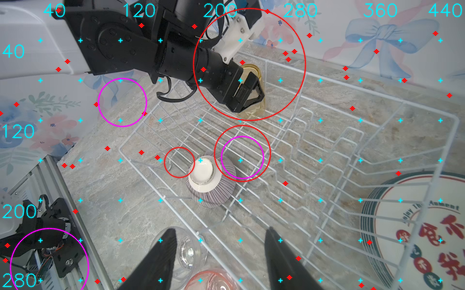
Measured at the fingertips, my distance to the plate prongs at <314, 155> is 0.325 m.
